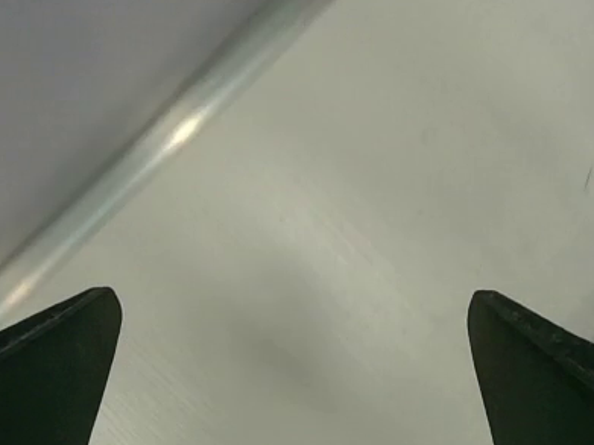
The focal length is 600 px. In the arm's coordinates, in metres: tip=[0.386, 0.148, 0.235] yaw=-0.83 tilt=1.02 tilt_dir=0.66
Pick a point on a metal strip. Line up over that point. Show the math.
Metal strip: at (201, 108)
Going straight down, the gripper lands at: (267, 304)
Error right in the image ~ -0.042 m
Error up in the image ~ 0.123 m
Image right, in the arm's axes = (cos(yaw), sin(yaw)) = (cos(-0.83), sin(-0.83)) = (0.675, -0.738)
Image up, in the arm's axes = (-sin(yaw), cos(yaw)) = (0.738, 0.675)
Move = error right * image right + error up * image up = -0.042 * (0.675, -0.738) + 0.123 * (0.738, 0.675) = (0.062, 0.114) m
Goal = tip + move = (0.386, 0.148) + (0.062, 0.114) = (0.448, 0.262) m
Distance to move = sqrt(0.062**2 + 0.114**2) = 0.130 m
Lined up before the move (within 0.02 m)? 0.130 >= 0.02, so no
